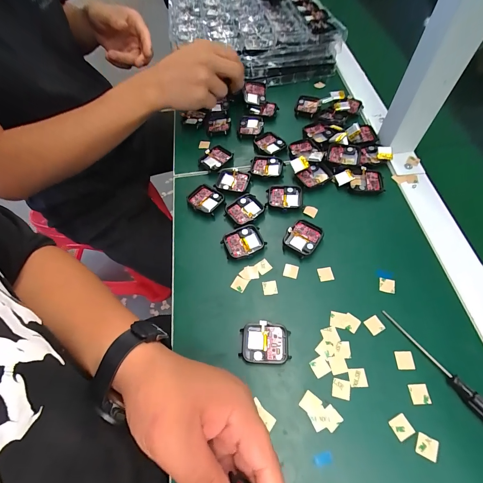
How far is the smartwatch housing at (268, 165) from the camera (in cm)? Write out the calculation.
Edges: (250, 166), (283, 167)
Physical span ≈ 4.5 cm
Apparent span = √((283 - 250)² + (167 - 166)²) = 33 px
Focal length ≈ 280 px
Depth = focal length × physical span / apparent span = 280 × 4.5 / 33 = 38.2 cm
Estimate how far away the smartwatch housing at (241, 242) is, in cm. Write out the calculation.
Edges: (226, 251), (260, 234)
Physical span ≈ 4.5 cm
Apparent span = √((260 - 226)² + (251 - 234)²) = 38 px
Depth = focal length × physical span / apparent span = 280 × 4.5 / 38 = 33.2 cm
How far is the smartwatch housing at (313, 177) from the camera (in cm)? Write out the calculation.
Edges: (301, 184), (326, 169)
Physical span ≈ 3.9 cm
Apparent span = √((326 - 301)² + (184 - 169)²) = 29 px
Depth = focal length × physical span / apparent span = 280 × 3.9 / 29 = 37.7 cm
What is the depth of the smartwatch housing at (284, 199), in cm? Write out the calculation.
Edges: (267, 197), (302, 197)
Physical span ≈ 4.5 cm
Apparent span = 302 - 267 = 35 px
Depth = focal length × physical span / apparent span = 280 × 4.5 / 35 = 36.0 cm
